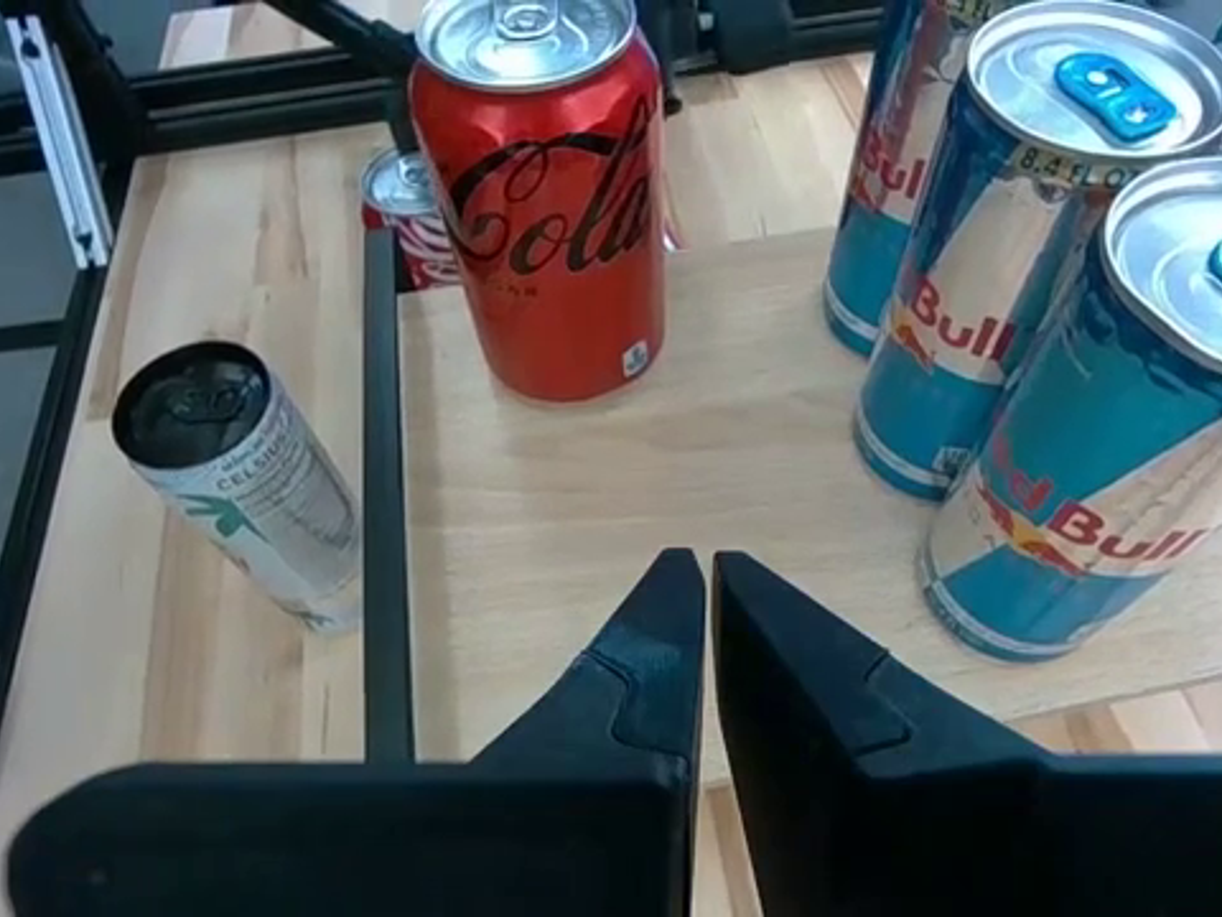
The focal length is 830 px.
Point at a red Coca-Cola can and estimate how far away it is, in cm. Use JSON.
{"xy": [535, 103], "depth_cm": 19.1}
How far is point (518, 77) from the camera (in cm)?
18.8
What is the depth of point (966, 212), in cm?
17.8
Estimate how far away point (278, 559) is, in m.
0.332
